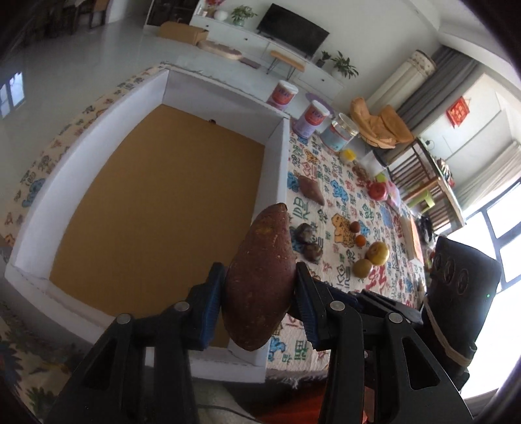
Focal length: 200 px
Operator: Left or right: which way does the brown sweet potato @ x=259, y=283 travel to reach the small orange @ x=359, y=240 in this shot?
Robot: Right.
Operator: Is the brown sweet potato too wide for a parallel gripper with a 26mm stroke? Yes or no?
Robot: Yes.
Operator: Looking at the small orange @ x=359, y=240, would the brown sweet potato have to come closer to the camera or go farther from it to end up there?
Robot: Farther.
